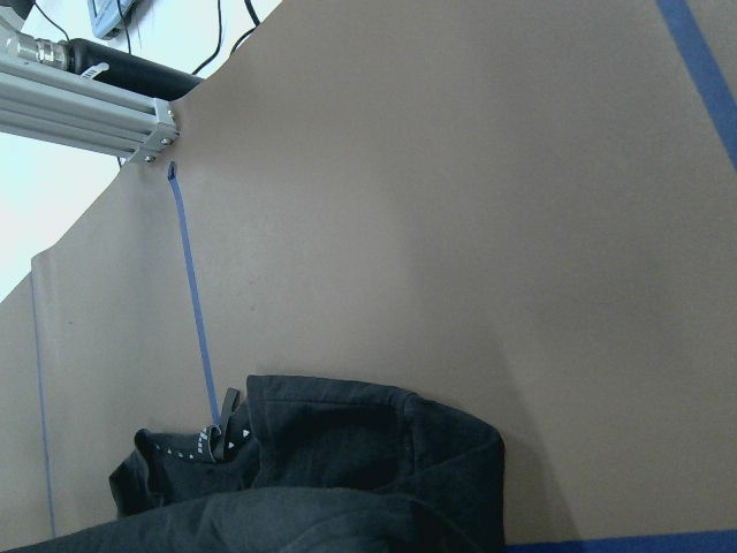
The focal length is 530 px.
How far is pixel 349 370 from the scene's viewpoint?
0.349 metres

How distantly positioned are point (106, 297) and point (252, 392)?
296 millimetres

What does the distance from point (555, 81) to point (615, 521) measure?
0.211 m

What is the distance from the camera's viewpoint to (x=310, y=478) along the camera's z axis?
35.6cm

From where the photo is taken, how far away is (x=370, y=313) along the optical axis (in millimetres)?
339

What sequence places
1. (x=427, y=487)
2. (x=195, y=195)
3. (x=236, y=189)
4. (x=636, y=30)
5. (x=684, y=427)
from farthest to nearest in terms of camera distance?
(x=195, y=195)
(x=236, y=189)
(x=427, y=487)
(x=636, y=30)
(x=684, y=427)

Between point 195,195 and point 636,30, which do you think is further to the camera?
point 195,195

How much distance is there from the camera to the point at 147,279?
52.8 centimetres

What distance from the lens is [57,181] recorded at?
974 mm

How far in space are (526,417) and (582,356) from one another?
0.140ft

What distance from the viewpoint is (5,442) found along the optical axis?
789 millimetres

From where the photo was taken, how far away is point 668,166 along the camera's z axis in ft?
0.762

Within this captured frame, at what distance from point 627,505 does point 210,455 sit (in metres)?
0.311

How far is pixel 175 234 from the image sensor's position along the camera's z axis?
49.7cm

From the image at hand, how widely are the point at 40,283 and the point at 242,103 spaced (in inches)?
18.47

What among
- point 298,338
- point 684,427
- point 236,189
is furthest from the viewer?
point 236,189

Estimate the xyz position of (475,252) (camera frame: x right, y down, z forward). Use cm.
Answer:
(5.8, -1.2, 29.2)

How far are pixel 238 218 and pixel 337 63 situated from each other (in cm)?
14.6

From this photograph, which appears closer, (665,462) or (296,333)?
(665,462)

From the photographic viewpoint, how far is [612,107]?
0.249 metres

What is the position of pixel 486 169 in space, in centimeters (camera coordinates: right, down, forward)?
(6.3, -5.7, 29.0)

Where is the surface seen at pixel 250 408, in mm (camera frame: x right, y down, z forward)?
(-86, 96, 384)

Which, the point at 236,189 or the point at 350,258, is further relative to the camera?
the point at 236,189
